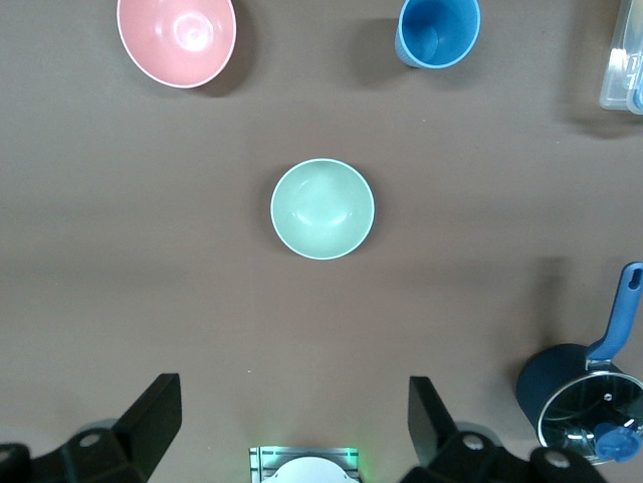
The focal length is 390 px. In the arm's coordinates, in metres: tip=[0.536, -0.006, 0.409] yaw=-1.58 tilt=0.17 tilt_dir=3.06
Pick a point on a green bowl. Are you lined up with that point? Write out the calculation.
Green bowl: pixel (323, 205)
Where the gripper would land: (316, 204)
Error right in the picture ≈ 0.009 m
Error up in the picture ≈ -0.003 m
Picture right, in the arm's axes = (cos(yaw), sin(yaw)) = (cos(-1.58), sin(-1.58)) = (-0.009, -1.000)
Picture up, in the arm's axes = (-sin(yaw), cos(yaw)) = (1.000, -0.009)
Move = error right × picture right + error up × picture up = 0.009 × (-0.009, -1.000) + (-0.003) × (1.000, -0.009) = (-0.003, -0.009) m
New position = tip + move = (0.536, -0.006) + (-0.003, -0.009) = (0.533, -0.015) m
Length of the move = √((-0.003)² + (-0.009)²) = 0.009 m
Lined up (within 0.02 m)? 0.009 < 0.02, so yes
